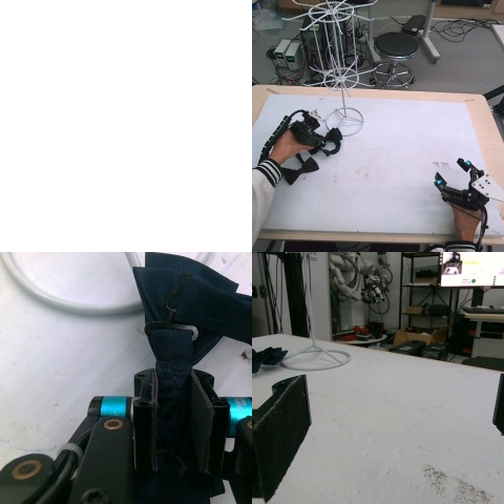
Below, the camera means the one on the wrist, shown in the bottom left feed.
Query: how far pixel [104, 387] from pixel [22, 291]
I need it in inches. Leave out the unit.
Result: 3.0
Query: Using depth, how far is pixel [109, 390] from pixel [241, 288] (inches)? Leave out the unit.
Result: 3.7
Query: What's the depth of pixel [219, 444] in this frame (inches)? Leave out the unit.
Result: 2.8
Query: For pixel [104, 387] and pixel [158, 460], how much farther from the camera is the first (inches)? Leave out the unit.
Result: 1.6
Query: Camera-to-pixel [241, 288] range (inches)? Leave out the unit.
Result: 4.8
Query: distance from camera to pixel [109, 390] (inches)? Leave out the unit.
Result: 4.8
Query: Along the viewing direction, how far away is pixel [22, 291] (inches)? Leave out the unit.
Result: 5.5
